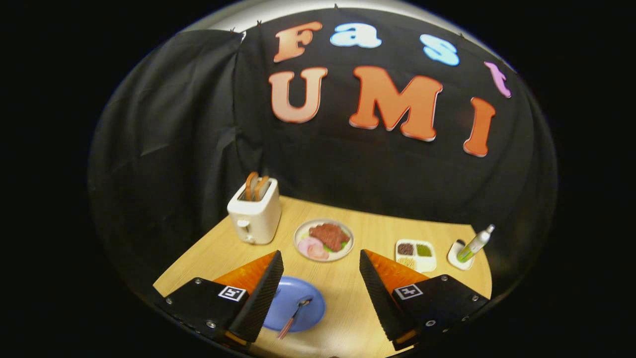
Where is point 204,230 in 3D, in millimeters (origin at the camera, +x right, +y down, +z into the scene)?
(-763, 334, 818)

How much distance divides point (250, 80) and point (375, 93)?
714 mm

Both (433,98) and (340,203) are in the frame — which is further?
(340,203)

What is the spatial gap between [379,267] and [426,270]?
1.341 ft

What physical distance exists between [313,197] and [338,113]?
53.4 cm

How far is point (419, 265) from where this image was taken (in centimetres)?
36.2

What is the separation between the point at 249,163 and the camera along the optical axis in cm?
96.9

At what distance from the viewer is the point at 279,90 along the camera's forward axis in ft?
2.218

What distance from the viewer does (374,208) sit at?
0.797 m

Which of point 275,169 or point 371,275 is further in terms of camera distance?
point 275,169

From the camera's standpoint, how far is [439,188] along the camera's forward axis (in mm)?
609

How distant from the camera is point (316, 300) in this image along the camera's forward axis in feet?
0.907

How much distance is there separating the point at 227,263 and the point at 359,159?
684 mm

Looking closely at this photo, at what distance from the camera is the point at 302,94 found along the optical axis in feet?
2.142

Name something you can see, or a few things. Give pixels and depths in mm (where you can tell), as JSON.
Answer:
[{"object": "blue plate", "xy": [310, 317]}, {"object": "toaster", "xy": [254, 213], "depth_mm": 378}, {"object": "bottle", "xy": [475, 244]}, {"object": "wooden table", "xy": [348, 313]}, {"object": "food plate", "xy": [323, 239], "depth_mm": 470}, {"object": "divided tray", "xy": [417, 254], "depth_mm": 405}]

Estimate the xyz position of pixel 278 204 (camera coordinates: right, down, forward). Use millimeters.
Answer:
(-151, 75, 540)

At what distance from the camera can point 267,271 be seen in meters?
0.102
